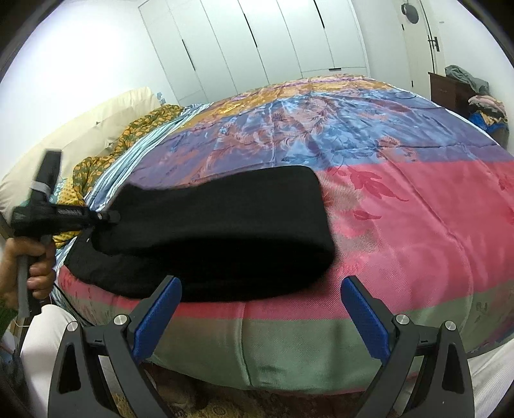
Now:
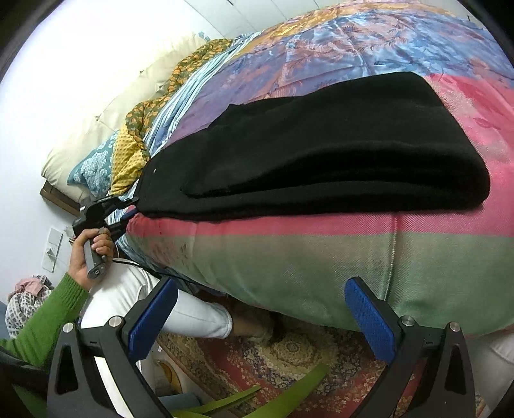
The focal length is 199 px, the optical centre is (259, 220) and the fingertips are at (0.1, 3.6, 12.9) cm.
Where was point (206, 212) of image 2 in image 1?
[119, 285]
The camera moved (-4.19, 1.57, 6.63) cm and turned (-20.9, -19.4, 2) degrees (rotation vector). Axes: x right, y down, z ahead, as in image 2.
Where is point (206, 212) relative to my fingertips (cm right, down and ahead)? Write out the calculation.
In image 1: (119, 285)
Lens distortion: too large to triangulate
Depth: about 22.7 cm
Right of the camera: about -6.2 cm
Down from the camera: about -1.0 cm
From the fingertips = (right, down, depth) - fingertips = (-6.2, -1.0, 22.7) - (0.1, 3.6, 12.9) = (-6.3, -4.6, 9.8) cm
Between the fingers? no
